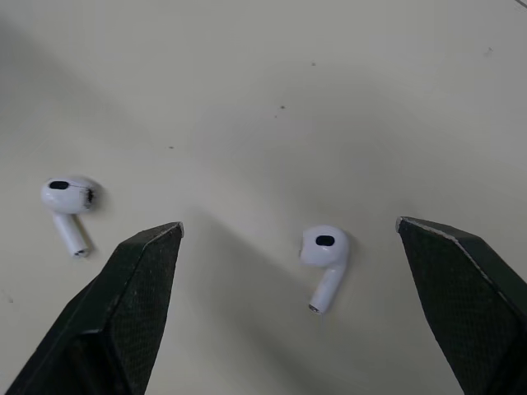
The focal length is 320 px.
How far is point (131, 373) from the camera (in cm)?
6.4
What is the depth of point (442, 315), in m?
0.077
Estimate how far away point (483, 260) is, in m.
0.067
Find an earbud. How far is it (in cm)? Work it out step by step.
Position in the image: (324, 243)
Opposite edges: (324, 225), (324, 312)
Apparent size = 312 - 225 = 87 px
True size ≈ 3.1 cm
Distance from the camera = focal length * true size / apparent size = 320 * 3.1 / 87 = 11.4 cm
